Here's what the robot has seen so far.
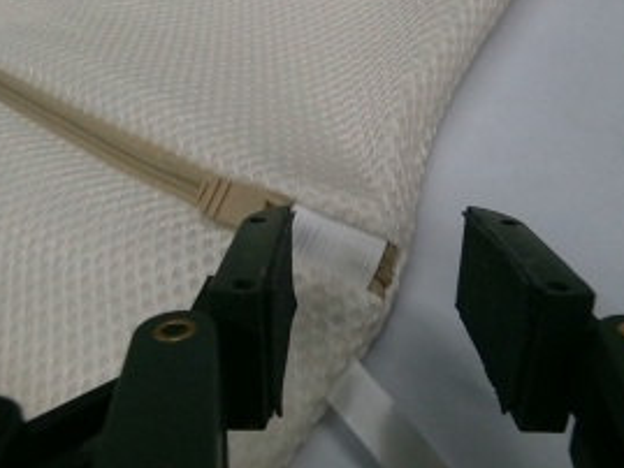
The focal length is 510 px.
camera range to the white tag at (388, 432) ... 11.4 centimetres.
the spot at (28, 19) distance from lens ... 20.8 centimetres.
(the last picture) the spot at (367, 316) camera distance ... 10.6 centimetres.
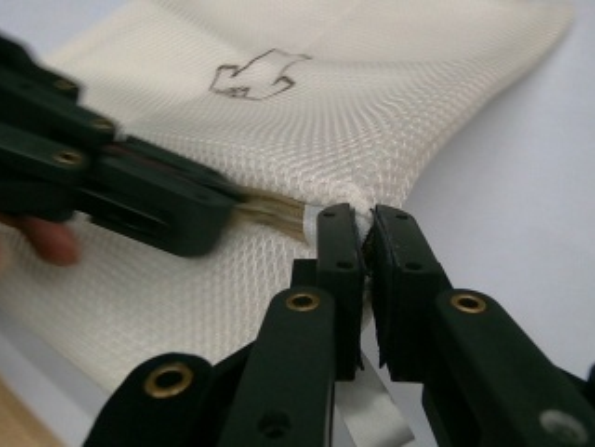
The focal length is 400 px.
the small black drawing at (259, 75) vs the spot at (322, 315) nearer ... The spot at (322, 315).
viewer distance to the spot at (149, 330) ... 13.7 centimetres.
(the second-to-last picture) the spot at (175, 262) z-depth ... 12.0 centimetres.
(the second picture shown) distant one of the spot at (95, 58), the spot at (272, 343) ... The spot at (95, 58).
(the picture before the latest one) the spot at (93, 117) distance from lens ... 16.2 centimetres.
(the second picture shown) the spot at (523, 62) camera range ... 24.2 centimetres.
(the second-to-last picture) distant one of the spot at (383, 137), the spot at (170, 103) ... The spot at (170, 103).
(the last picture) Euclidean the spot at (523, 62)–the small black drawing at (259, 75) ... 16.7 centimetres.
